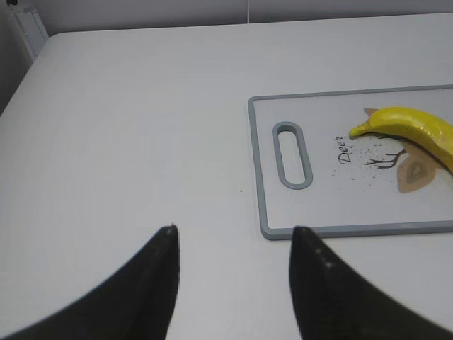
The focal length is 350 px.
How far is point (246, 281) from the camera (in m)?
0.344
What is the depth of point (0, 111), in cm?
60.4
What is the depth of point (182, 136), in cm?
48.1
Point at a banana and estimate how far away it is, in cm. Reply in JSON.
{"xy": [432, 132], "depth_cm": 41.2}
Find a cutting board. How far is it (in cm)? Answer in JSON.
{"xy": [373, 184], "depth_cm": 40.4}
